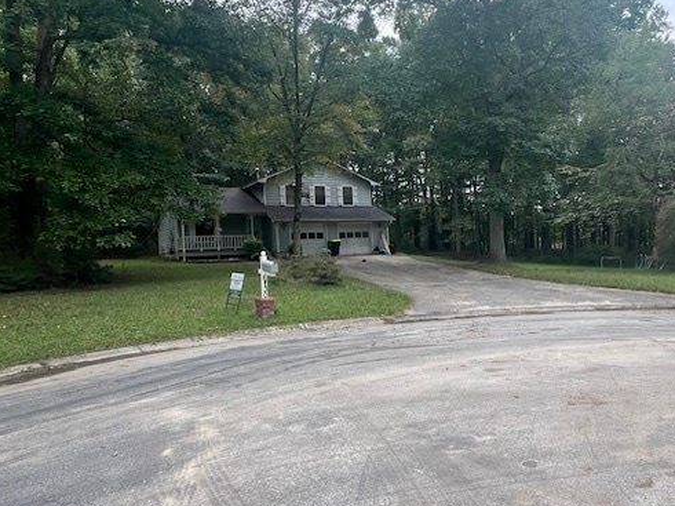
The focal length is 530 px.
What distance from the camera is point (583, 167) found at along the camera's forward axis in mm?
32106

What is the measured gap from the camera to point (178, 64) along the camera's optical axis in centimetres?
1628

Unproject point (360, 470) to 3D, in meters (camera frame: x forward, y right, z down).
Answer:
(3.53, 0.15, 1.46)

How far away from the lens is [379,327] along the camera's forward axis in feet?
32.9

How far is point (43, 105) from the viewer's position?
1414 cm

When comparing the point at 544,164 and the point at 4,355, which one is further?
the point at 544,164

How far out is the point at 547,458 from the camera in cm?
363

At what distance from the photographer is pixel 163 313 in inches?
425

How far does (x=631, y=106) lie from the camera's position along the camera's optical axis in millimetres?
26504

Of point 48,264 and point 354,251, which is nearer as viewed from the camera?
point 48,264

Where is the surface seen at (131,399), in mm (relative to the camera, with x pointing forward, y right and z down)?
(5507, -2125, 1509)

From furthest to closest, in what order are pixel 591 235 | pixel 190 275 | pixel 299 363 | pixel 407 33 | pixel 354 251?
pixel 591 235 > pixel 354 251 > pixel 407 33 > pixel 190 275 > pixel 299 363

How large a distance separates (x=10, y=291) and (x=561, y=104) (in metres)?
21.4

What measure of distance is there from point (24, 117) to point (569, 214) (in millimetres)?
26433

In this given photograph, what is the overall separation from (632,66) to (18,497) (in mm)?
32086

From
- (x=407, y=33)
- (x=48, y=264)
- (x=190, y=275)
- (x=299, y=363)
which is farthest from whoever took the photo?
(x=407, y=33)

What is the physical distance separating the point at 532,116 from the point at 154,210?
14.6m

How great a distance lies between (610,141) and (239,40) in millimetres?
21086

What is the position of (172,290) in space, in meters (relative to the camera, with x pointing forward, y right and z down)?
(14.78, -4.56, 1.03)

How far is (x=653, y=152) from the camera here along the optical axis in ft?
83.5

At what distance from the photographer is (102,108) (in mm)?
18130

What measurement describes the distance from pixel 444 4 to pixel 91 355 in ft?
65.5

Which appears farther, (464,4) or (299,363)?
(464,4)
